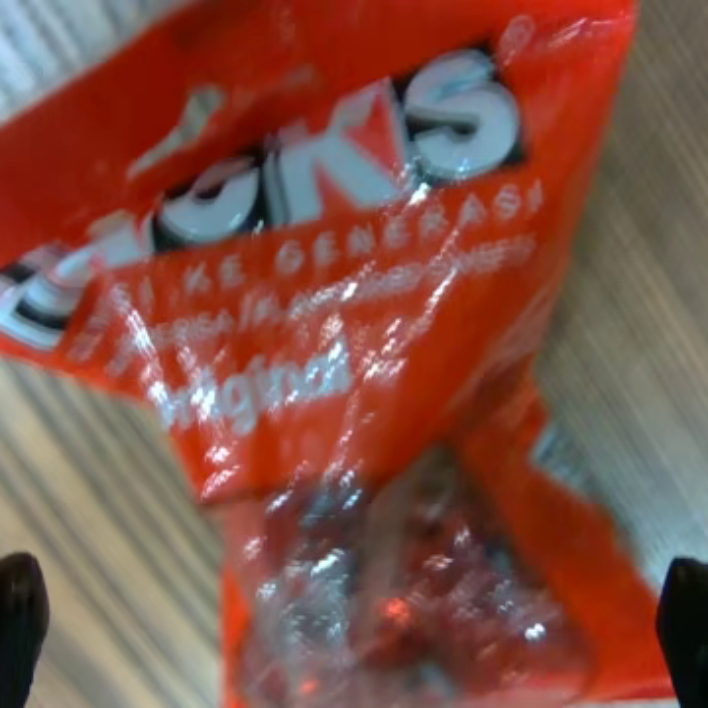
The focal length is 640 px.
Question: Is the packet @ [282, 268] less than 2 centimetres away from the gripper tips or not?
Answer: no

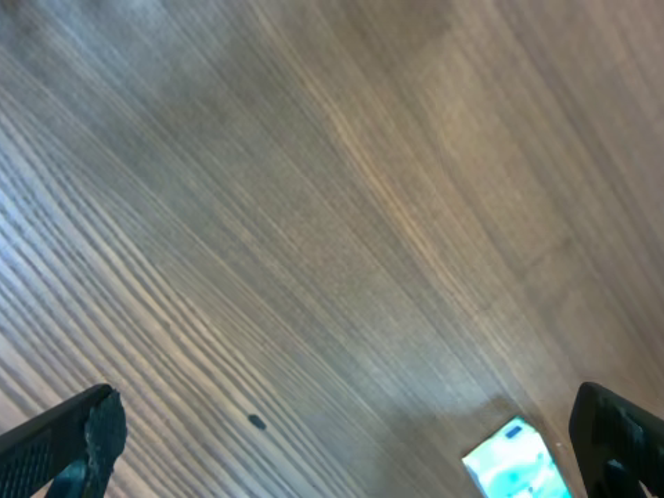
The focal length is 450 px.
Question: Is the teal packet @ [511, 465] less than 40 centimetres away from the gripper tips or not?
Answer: yes

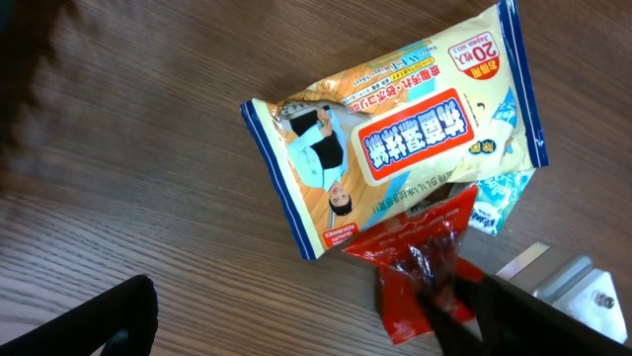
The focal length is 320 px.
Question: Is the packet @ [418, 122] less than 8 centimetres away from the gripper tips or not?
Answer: no

